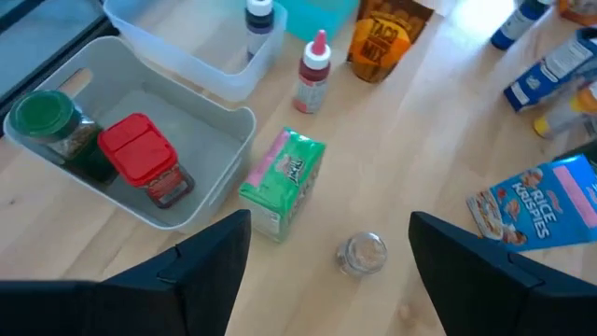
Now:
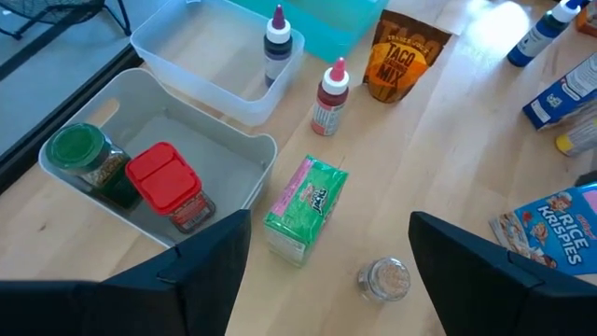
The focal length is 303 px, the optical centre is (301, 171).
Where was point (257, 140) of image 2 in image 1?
[237, 114]
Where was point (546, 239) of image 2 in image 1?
[518, 215]
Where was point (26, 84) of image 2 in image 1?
out of view
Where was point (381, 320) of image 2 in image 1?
[359, 294]
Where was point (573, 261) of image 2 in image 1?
[541, 235]
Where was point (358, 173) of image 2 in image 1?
[340, 150]
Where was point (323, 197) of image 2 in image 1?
[299, 168]
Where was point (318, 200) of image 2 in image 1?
[294, 170]
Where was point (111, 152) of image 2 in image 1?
[82, 122]
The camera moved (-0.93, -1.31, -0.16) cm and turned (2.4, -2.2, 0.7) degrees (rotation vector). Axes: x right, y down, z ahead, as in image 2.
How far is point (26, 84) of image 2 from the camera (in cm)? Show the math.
Same point in image 1: out of view, so can't triangulate
Depth ≈ 136.6 cm
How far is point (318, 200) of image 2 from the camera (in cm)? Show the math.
Same point in image 1: (294, 170)
Lens distortion: small
Corrected for the turn = (294, 170) rotated by (-2.4, 2.2, -0.7) degrees = (306, 183)
Shift in y = 183 - 200 = -17 px
Pixels from centre = 183 - 171 = 12 px
Depth = (focal length × move down - pixels from centre × move ahead) / shift = (303 × (-1.31) - 12 × (-0.16)) / (-17) = (-396.93 - (-1.92)) / (-17) = -395.01 / (-17) = 23.2 cm
